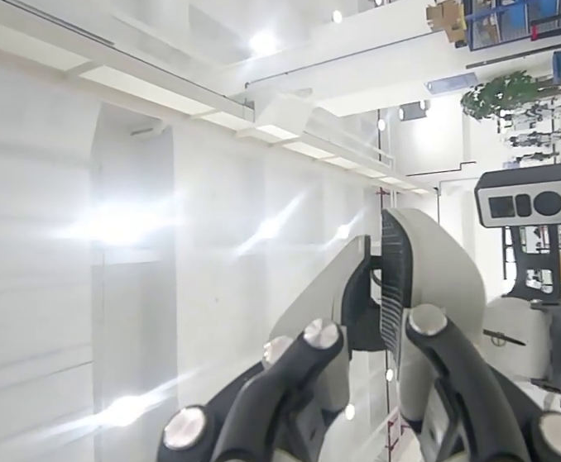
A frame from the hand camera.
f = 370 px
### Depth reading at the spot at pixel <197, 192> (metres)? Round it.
roughly 5.2 meters

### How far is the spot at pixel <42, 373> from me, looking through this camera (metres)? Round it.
roughly 4.2 meters

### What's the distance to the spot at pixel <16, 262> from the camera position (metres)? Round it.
roughly 4.1 meters

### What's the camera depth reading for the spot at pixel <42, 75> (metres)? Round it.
roughly 4.3 meters

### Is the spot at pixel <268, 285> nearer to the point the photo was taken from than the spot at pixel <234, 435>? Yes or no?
no

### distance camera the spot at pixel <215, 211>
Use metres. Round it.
roughly 5.3 meters

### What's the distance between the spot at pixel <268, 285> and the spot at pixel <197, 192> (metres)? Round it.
roughly 1.7 meters

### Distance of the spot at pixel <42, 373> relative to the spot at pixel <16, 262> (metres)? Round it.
roughly 1.1 meters

